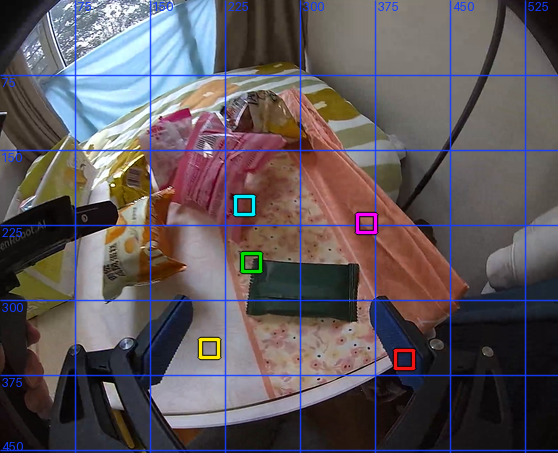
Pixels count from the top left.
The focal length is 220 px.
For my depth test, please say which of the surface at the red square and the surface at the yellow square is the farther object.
The surface at the yellow square, it's more distant.

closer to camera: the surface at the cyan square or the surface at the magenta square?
The nearer one is the surface at the magenta square.

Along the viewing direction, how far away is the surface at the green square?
7.9 inches, roughly.

